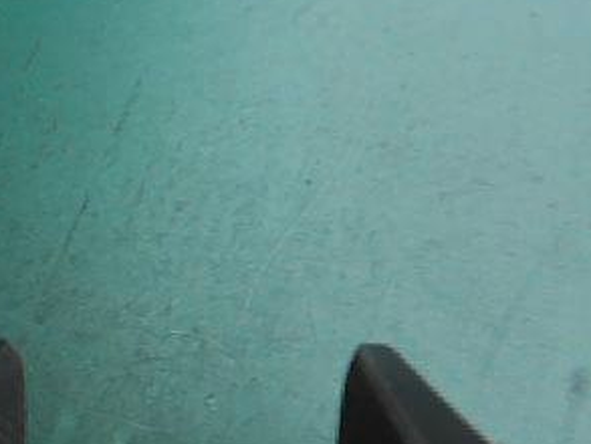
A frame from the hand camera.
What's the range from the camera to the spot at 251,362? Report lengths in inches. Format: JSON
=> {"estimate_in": 14.8}
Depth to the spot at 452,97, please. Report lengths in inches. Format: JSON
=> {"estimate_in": 16.1}
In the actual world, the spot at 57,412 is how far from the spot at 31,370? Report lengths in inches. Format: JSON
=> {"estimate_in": 0.7}
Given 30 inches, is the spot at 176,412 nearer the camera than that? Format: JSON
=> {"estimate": true}
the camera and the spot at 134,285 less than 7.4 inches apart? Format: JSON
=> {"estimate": false}
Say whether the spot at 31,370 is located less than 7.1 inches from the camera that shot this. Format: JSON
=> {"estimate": false}
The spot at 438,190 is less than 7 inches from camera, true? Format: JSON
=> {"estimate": false}
